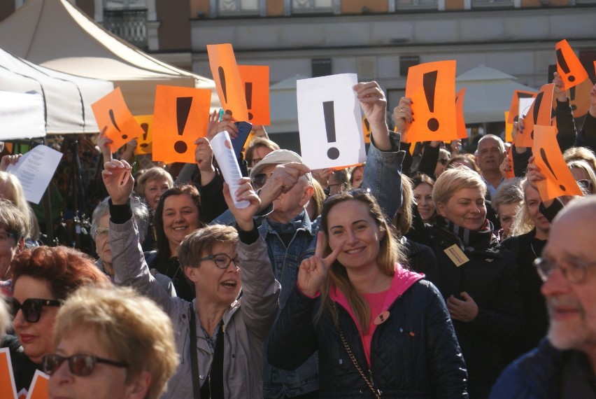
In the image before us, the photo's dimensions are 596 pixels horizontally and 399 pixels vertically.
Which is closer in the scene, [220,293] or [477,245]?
[220,293]

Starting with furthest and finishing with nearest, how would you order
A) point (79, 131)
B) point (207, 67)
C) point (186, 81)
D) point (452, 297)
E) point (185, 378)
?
point (207, 67) > point (186, 81) > point (79, 131) > point (452, 297) > point (185, 378)

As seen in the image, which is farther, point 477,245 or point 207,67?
point 207,67

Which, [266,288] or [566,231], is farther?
[266,288]

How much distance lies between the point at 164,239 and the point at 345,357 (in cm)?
178

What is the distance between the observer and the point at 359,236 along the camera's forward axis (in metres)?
3.71

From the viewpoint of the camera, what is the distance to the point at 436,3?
25828 mm

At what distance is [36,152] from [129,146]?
1.83 metres

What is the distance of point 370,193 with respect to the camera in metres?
4.12

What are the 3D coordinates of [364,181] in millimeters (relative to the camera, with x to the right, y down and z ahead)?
(310, -83, 4262)

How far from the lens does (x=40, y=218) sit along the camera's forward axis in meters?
8.23

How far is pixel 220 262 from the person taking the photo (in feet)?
12.5

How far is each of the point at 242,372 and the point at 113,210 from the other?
2.87ft

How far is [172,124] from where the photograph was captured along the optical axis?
20.2 ft

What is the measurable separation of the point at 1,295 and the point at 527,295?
2817 millimetres

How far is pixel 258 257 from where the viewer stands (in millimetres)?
3549

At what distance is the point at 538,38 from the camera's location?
1006 inches

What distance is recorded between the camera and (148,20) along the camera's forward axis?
2581 cm

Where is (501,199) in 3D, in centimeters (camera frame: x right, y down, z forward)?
(136, 0, 613)

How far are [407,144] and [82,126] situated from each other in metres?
3.51

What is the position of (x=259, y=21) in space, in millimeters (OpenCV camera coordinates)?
(-1077, -4941, 25453)

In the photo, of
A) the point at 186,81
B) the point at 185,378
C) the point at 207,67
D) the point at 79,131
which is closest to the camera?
the point at 185,378

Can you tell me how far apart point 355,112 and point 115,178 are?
4.87 ft
